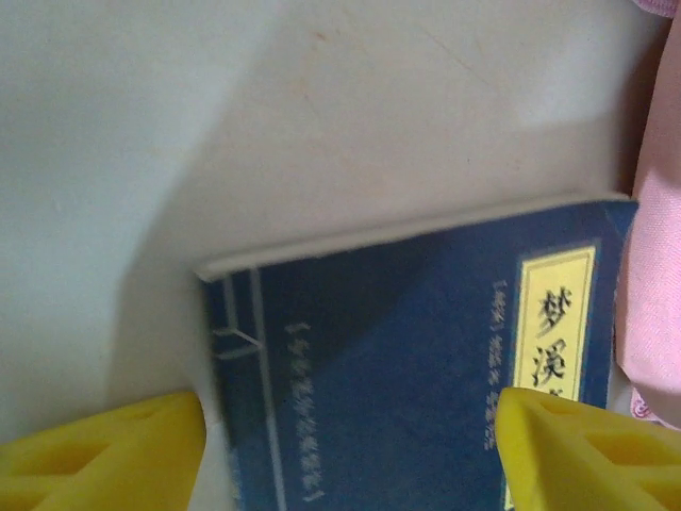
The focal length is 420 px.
Tell me how far into the scene the surface at (209, 233) sits, measured from the camera. In centimeters, please. Answer: Roughly 9 centimetres from the viewpoint.
How much distance separates the camera from the book near (416, 362) in centimeters? Answer: Close to 11 centimetres.
At what distance from the camera does the surface at (448, 193) appear in centimeters? Answer: Its depth is about 11 centimetres.
Camera-to-surface at (638, 426) range in centimeters? Answer: I'd estimate 7 centimetres.
Estimate how far the surface at (448, 193) lies from the book near (416, 362) in the physical scene. In centimeters, please. Answer: Around 5 centimetres.
